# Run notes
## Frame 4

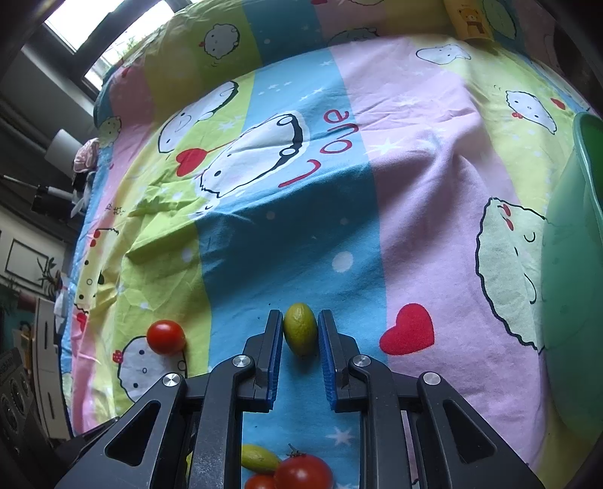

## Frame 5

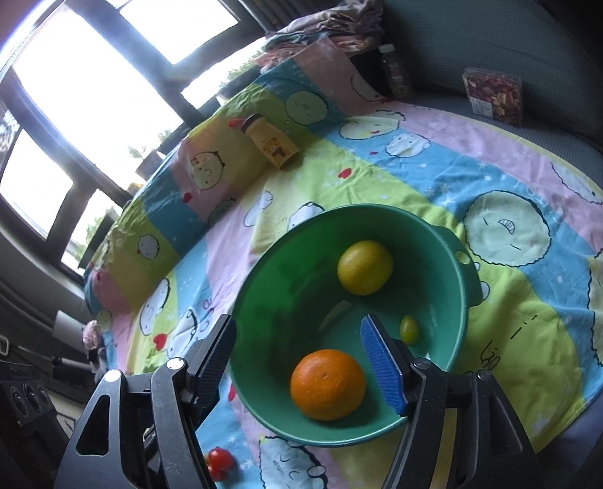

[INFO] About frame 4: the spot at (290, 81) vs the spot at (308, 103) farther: the spot at (290, 81)
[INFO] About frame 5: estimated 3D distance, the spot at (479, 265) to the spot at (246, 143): 52.2 cm
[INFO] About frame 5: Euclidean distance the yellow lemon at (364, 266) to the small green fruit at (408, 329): 7.0 cm
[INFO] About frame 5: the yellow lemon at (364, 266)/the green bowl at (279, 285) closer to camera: the yellow lemon
